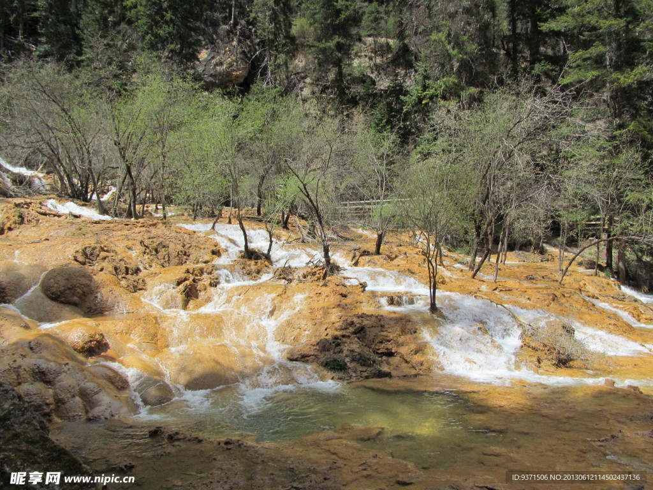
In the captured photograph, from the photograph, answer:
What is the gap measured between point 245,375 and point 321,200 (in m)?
9.84

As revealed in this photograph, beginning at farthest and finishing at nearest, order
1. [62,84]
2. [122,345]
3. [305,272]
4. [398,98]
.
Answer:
1. [398,98]
2. [62,84]
3. [305,272]
4. [122,345]

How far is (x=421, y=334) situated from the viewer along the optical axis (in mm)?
10156

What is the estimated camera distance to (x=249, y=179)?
19594 mm

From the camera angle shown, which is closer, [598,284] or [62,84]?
[598,284]

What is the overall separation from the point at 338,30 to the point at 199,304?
31.4 m

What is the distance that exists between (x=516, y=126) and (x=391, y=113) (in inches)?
875

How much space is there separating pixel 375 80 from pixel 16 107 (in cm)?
2743

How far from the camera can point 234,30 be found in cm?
3681

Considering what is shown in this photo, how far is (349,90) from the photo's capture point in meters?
35.5

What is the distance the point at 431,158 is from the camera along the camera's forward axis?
17203 millimetres

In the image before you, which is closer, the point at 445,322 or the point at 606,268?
the point at 445,322

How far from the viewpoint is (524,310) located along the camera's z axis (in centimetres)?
1180

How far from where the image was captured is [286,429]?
5906mm

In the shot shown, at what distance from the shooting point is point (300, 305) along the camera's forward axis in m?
11.0

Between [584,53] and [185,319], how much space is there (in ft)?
66.4

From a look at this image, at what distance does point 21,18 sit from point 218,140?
119 feet

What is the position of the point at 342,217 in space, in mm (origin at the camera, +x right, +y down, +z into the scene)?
(836, -1450, 20797)

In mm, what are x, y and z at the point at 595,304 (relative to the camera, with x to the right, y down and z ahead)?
(9249, 2047, 13344)

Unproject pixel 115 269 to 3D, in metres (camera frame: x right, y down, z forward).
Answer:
(-6.11, 0.71, 11.23)

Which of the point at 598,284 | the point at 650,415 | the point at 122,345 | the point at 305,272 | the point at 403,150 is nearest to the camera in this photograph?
the point at 650,415

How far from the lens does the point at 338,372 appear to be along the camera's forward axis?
8.52 metres
